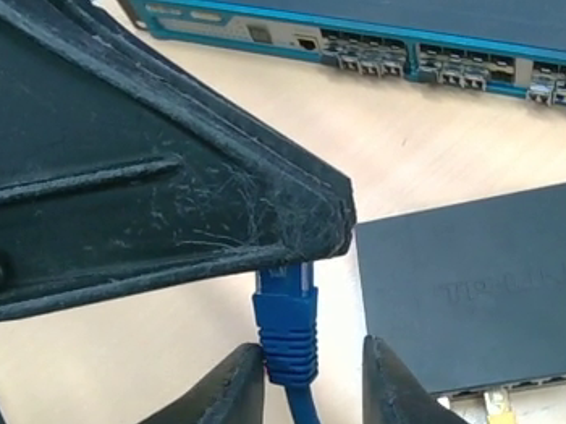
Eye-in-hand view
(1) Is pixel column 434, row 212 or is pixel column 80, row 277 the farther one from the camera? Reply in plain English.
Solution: Pixel column 434, row 212 is deeper.
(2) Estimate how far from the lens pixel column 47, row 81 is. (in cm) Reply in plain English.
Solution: 12.8 cm, roughly.
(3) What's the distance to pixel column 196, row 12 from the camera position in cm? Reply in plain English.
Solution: 44.7 cm, roughly.
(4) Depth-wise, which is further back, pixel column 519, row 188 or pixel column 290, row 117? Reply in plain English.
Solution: Pixel column 290, row 117, it's more distant.
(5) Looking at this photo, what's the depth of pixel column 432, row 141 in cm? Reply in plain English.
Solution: Roughly 38.7 cm from the viewpoint.
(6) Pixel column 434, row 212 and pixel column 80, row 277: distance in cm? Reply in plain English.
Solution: Just about 23.6 cm.
